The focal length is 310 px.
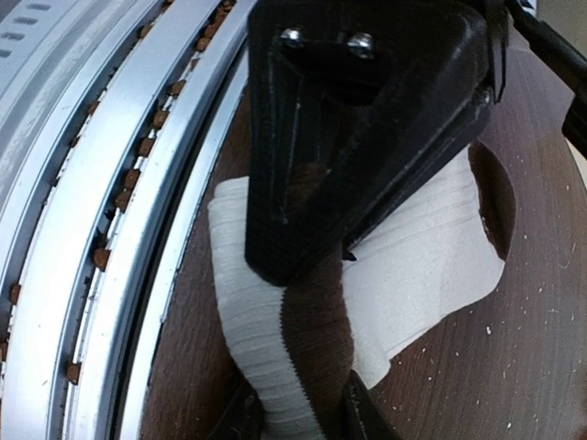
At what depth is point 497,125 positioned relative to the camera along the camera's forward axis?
0.19 metres

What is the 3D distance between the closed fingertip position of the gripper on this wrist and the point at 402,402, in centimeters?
5.4

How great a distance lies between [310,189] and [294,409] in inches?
2.29

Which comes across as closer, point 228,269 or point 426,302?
point 228,269

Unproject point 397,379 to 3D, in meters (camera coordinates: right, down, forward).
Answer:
(0.042, 0.068, 0.115)

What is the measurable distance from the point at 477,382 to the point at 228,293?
138 mm

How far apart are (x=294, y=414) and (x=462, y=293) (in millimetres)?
107

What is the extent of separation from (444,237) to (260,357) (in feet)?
0.34

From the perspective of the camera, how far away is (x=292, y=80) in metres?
0.08

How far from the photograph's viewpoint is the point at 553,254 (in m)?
0.18

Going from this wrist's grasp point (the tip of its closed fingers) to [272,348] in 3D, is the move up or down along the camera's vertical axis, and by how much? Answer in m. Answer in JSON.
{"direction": "up", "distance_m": 0.022}

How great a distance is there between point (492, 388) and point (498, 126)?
6.88 inches

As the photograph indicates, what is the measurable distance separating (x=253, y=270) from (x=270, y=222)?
1.4cm

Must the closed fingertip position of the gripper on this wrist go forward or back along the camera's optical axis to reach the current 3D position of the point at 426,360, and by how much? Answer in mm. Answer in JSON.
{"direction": "forward", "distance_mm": 30}

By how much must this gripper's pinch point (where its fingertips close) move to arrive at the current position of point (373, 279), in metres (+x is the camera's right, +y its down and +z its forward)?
(0.028, -0.030, 0.028)

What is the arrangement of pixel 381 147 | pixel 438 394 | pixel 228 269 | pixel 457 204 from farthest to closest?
pixel 457 204 > pixel 438 394 > pixel 228 269 > pixel 381 147

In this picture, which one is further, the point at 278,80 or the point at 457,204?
the point at 457,204

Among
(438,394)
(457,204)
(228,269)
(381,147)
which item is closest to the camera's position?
(381,147)

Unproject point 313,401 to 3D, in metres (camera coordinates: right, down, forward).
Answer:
(0.004, 0.046, 0.069)

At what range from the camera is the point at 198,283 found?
10.0 centimetres

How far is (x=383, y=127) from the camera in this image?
0.06 m

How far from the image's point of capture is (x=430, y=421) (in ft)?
0.38

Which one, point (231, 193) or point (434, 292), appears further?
point (434, 292)

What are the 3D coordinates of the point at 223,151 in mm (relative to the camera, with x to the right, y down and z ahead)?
(-29, -25, 116)

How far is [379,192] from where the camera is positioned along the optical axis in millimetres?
70

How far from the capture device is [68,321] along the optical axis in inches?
3.19

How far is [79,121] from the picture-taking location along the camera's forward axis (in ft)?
0.32
